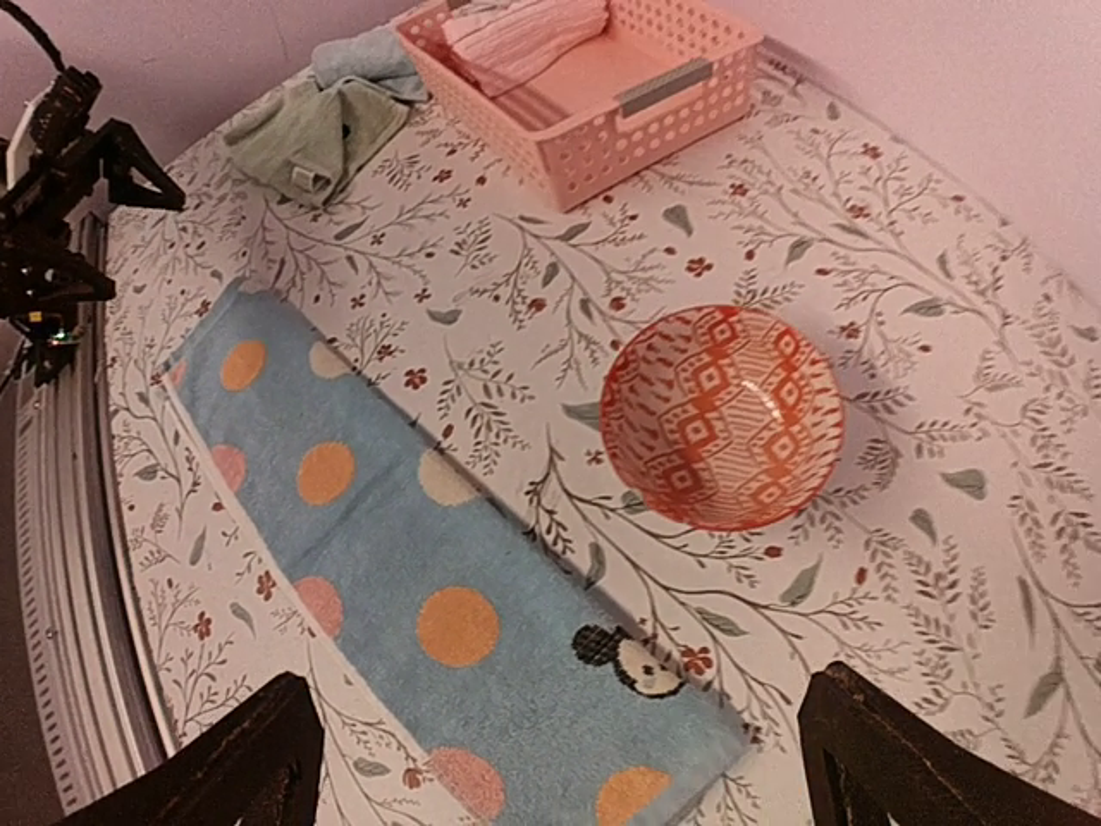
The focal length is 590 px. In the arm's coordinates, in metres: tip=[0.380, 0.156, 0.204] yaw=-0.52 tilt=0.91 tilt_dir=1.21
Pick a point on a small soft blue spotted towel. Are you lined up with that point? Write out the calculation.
Small soft blue spotted towel: pixel (547, 721)
Spot straight below the gripper: (638, 686)
Gap right in the picture ≈ -0.046 m
Gap up in the picture ≈ -0.016 m
Picture right, in the arm's axes = (cos(yaw), sin(yaw)) = (cos(-0.52), sin(-0.52)) = (0.868, -0.497)
Picture up, in the arm's axes = (-sin(yaw), cos(yaw)) = (0.497, 0.868)
Move = gap right * picture right + gap up * picture up = -0.046 * (0.868, -0.497) + (-0.016) * (0.497, 0.868) = (-0.048, 0.009) m
Goal = tip + move = (0.380, 0.156) + (-0.048, 0.009) = (0.332, 0.165) m
Distance to move = sqrt((-0.048)^2 + 0.009^2) = 0.049 m
Lined up (within 0.02 m)? 0.049 >= 0.02, so no
